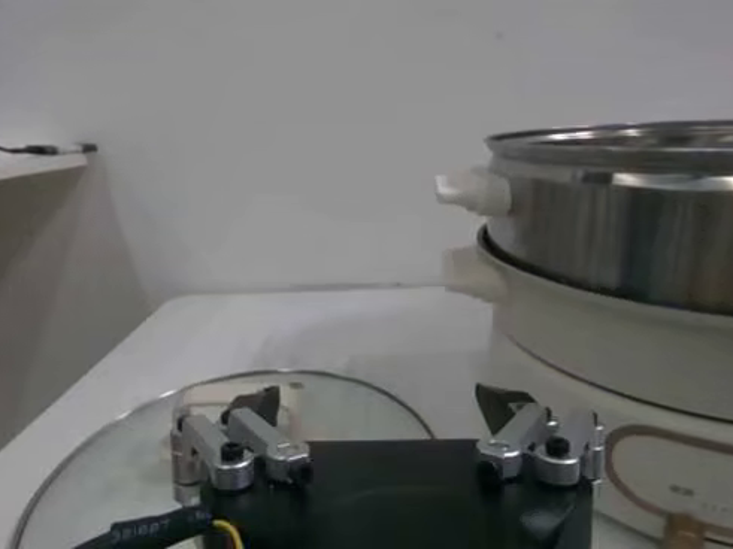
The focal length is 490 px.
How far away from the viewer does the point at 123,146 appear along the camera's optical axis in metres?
0.652

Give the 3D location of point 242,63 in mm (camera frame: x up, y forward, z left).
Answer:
(267, 617, 158)

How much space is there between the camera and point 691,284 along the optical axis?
22.8 cm

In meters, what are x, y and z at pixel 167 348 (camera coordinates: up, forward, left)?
(-0.084, 0.548, 0.225)

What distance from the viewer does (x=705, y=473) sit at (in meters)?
0.249

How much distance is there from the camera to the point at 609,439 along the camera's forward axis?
0.273 meters

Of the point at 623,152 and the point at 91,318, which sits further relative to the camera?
the point at 91,318

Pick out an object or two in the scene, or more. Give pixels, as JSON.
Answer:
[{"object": "round glass lid", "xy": [142, 449]}]

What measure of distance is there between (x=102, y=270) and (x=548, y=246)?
25.53 inches

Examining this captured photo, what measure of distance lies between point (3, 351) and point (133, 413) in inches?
19.12

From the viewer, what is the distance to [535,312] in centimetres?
29.7

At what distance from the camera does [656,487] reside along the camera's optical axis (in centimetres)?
26.3

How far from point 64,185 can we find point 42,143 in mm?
61

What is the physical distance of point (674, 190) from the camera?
0.729 feet

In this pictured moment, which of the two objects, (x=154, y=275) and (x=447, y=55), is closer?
(x=447, y=55)

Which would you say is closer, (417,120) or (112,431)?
(112,431)

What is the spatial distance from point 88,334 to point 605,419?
0.726m

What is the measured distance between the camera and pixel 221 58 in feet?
2.021
